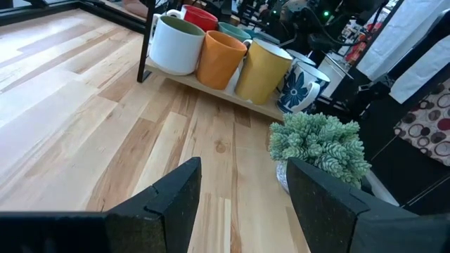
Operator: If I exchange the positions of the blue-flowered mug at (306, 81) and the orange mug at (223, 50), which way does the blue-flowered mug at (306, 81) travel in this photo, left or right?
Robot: left
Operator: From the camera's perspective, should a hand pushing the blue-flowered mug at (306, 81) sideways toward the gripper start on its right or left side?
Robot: right
